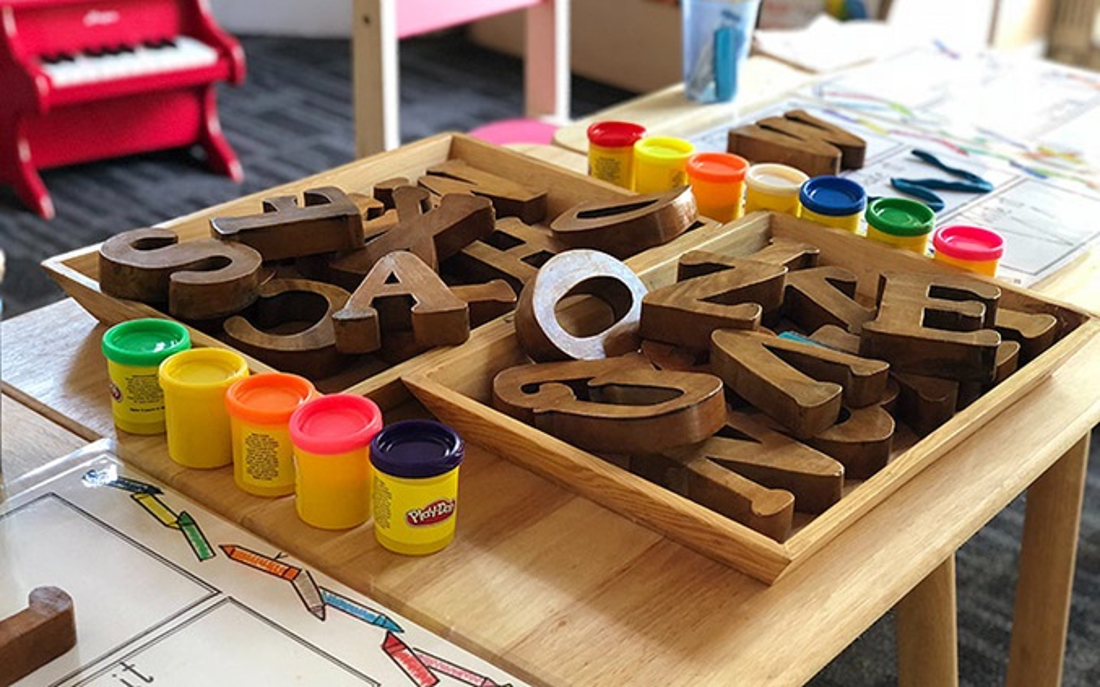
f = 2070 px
the blue play-doh lid at pixel 416,449 observed depth:
1.3 metres
longest extent of the piano keyboard:
0.3 metres
lens-to-plastic container at pixel 416,486 distance:
1.3 metres
distant one of the wooden block at pixel 613,403, the piano keyboard:
The piano keyboard
